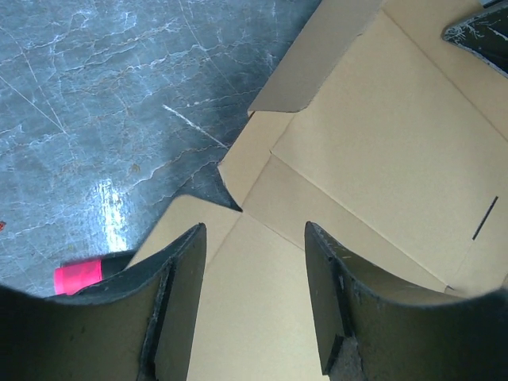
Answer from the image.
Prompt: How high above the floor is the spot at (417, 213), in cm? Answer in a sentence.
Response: Its height is 0.0 cm.

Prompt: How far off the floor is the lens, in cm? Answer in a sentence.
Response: The camera is at 26.6 cm.

